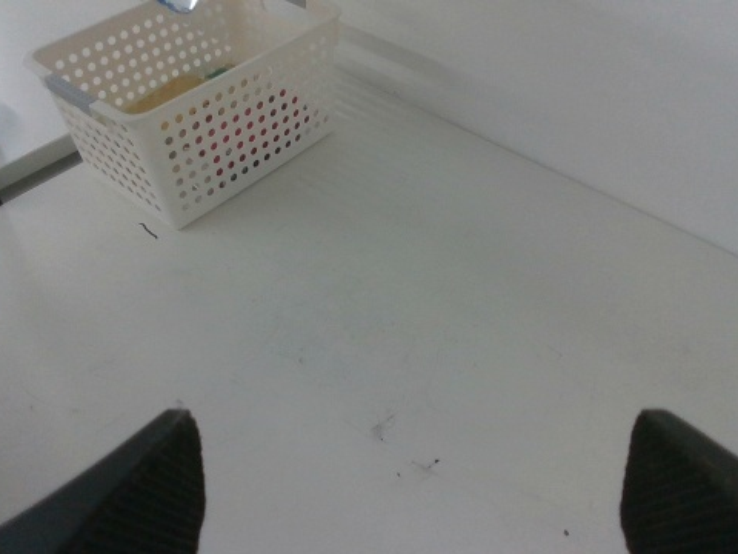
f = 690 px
Between the spot at (166, 391) and the spot at (672, 417), which is at greater depth?
the spot at (166, 391)

Between the spot at (726, 485) and the spot at (157, 288), which is at greater depth?
the spot at (157, 288)

Between the spot at (688, 248) and the spot at (586, 476), which is at greater depth?
the spot at (688, 248)

